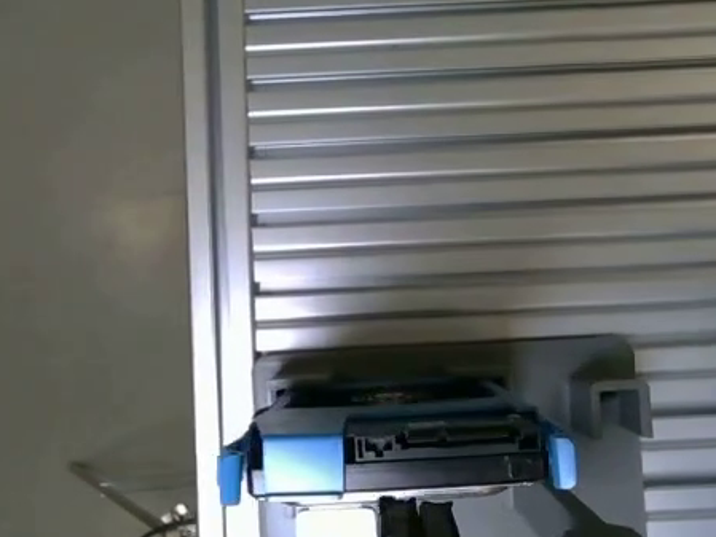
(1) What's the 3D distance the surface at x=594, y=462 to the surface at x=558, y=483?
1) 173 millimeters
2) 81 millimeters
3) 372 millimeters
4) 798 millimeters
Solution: 1)
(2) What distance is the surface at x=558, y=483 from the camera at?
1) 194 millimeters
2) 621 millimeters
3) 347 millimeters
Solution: 1)
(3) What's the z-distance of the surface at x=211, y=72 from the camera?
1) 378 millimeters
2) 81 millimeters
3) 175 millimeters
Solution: 1)
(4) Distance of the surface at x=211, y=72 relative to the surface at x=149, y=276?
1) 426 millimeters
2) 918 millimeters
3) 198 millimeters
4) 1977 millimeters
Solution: 2)
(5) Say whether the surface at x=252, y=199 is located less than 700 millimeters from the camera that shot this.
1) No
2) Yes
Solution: 2)
